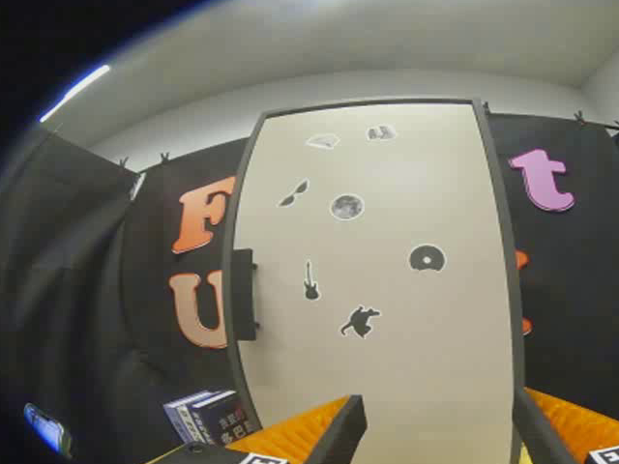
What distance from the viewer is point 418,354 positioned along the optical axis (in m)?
0.352

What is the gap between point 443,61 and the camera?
1.689 metres

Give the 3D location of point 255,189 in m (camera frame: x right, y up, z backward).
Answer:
(-0.087, 0.076, -0.491)

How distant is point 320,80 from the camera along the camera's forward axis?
1857 mm

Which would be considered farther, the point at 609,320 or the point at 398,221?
the point at 609,320

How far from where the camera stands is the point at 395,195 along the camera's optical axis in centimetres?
42.1

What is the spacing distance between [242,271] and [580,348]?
3.039 feet

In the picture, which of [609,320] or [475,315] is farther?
[609,320]

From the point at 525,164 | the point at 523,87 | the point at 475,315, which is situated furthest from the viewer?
the point at 523,87

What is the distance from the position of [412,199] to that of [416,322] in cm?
18.8

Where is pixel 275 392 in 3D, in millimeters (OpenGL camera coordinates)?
(-67, -251, -400)

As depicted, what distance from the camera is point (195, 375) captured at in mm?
985

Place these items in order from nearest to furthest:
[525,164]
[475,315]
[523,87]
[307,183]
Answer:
[475,315] → [307,183] → [525,164] → [523,87]

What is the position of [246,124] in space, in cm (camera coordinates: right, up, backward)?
(-44.1, 74.8, -182.3)

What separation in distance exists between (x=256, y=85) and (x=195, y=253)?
1489 millimetres

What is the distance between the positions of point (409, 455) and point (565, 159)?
3.719 feet

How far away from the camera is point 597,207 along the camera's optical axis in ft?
2.357

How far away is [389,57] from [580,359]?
6.914 ft

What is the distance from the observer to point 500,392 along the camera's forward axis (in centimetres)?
30.5

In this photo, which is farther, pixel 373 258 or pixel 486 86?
pixel 486 86

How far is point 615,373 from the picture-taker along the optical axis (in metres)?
0.511

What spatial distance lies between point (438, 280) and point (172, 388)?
3.647ft

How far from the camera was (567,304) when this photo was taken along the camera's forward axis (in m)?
0.662
